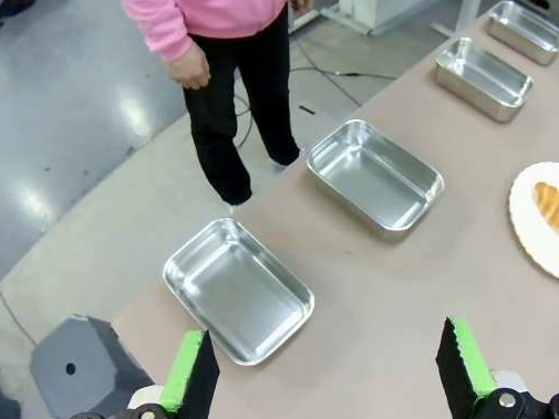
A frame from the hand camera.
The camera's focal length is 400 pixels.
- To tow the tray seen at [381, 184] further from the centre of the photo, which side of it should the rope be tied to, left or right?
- right
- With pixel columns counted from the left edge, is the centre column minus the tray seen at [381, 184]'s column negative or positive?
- negative
